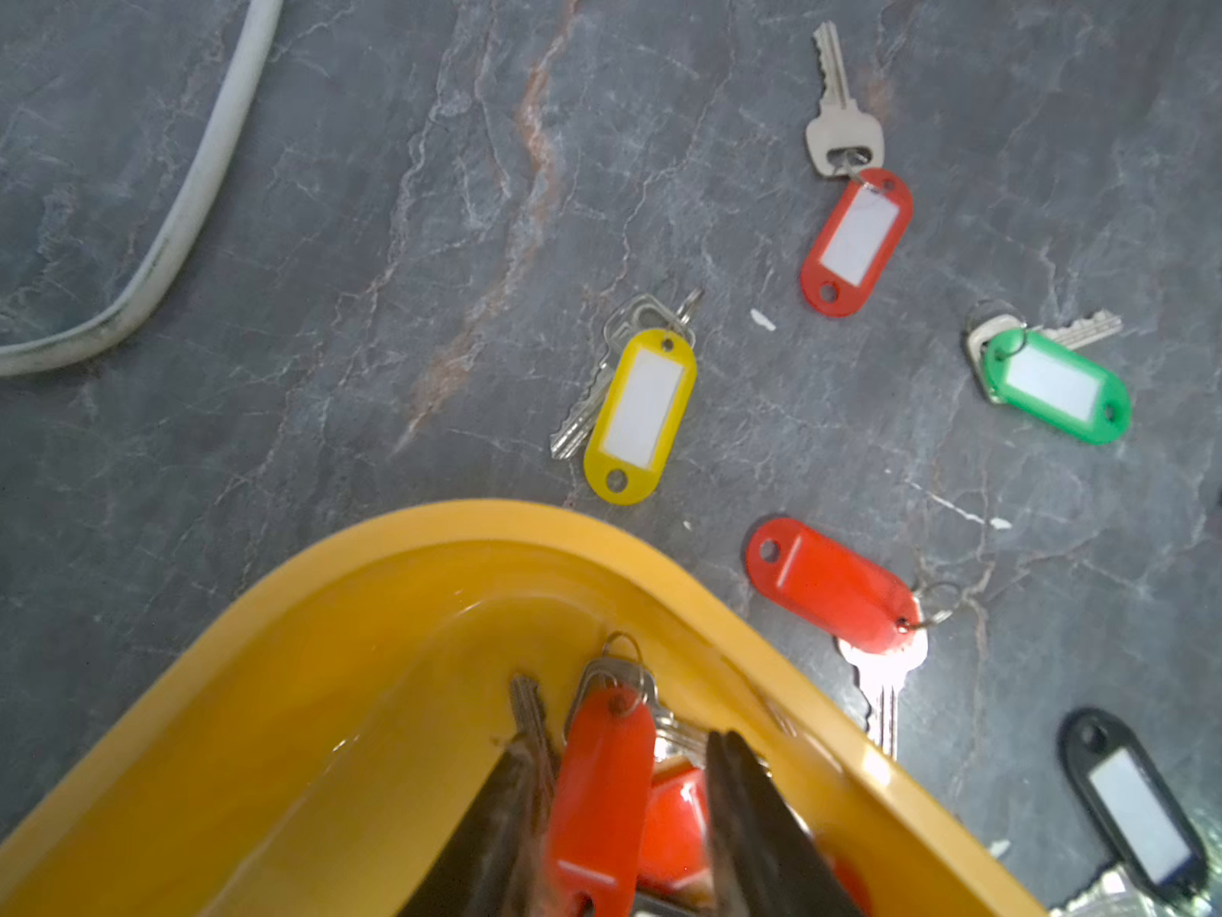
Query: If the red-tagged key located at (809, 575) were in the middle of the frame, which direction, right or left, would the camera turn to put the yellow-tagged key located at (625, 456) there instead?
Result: Left
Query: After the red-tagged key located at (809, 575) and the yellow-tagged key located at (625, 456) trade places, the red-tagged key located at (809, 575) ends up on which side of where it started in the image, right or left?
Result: Left
